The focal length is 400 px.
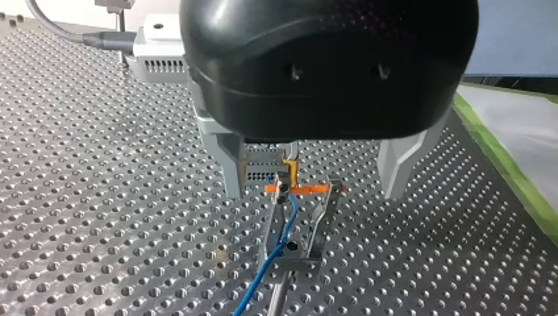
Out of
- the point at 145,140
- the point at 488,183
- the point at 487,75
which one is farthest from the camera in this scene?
the point at 487,75

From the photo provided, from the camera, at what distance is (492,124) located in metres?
0.689

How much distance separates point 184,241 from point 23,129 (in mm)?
250

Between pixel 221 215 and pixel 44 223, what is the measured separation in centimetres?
15.3

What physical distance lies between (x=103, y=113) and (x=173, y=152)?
11.7cm

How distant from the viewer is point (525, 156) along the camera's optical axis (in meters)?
0.614

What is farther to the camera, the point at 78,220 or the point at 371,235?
the point at 371,235

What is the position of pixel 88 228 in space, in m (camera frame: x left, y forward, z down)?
(0.170, 0.351, 0.051)

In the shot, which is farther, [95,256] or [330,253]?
[330,253]

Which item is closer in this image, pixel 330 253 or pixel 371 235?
pixel 330 253

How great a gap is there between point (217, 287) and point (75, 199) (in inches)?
6.52

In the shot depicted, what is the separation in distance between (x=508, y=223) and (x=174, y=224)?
0.372m

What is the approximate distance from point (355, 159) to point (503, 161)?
0.235m

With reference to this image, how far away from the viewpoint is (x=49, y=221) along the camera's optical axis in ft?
1.148

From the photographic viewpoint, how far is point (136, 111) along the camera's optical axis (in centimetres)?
52.3

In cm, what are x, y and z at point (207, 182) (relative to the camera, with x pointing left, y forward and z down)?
(8.2, 43.0, 1.3)

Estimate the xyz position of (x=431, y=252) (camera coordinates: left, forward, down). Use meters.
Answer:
(-0.147, 0.401, 0.081)

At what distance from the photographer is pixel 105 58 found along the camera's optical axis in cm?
63.8

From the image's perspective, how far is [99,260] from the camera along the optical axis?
0.330 meters

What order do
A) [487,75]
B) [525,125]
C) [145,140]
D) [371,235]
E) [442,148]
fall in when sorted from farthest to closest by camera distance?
1. [487,75]
2. [525,125]
3. [442,148]
4. [145,140]
5. [371,235]

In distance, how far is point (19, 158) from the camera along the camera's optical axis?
0.409m

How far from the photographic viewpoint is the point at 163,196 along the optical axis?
40.0cm

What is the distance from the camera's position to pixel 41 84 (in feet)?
1.762
